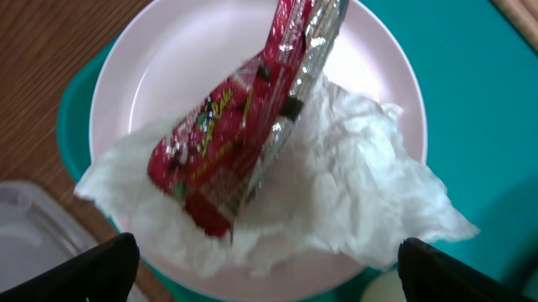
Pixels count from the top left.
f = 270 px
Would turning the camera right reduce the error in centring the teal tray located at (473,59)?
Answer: yes
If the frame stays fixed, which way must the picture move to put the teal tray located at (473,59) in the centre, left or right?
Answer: left
